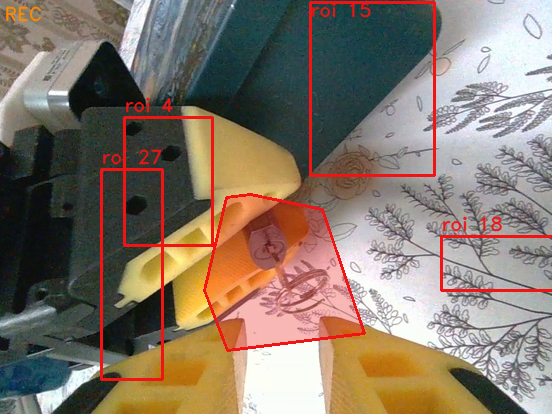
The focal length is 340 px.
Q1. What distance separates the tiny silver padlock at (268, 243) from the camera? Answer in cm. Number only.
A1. 11.1

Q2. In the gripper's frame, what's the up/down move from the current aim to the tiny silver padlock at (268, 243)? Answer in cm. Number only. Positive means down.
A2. -1.4

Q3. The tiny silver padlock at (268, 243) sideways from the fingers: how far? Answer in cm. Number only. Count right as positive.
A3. -0.4

